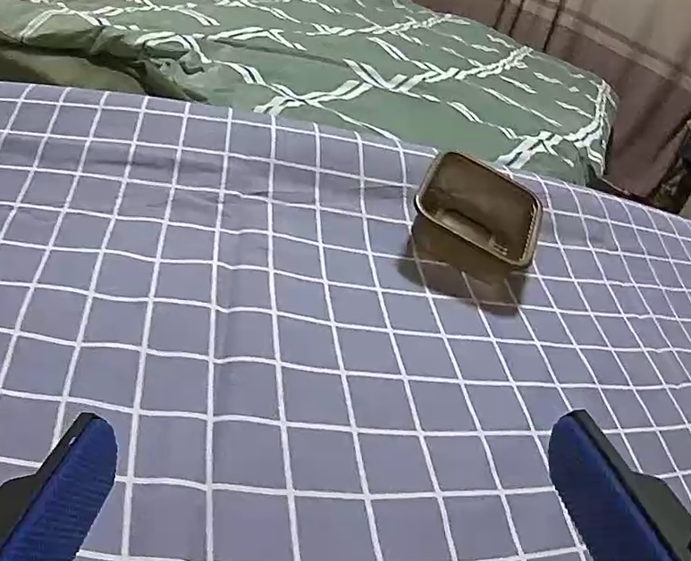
Please tell me the depth of the desk at <242, 310> as seen from the camera. I need it in cm. Answer in a sentence.
It's about 22.5 centimetres away.
I'd like the distance from the camera to the brown tray at <479, 212>. I need it in cm. Answer in a sentence.
That's 31.2 centimetres.
Guess how far pixel <560, 529> is from the lens. I need it in cm. Answer in a sentence.
I'd say 17.9 centimetres.
What depth does the camera see pixel <273, 540> at in cm? Tell me briefly.
Somewhere near 15.3 centimetres.
What distance is pixel <366, 377> from the camera at in cm? Answer in a sentence.
That's 21.5 centimetres.
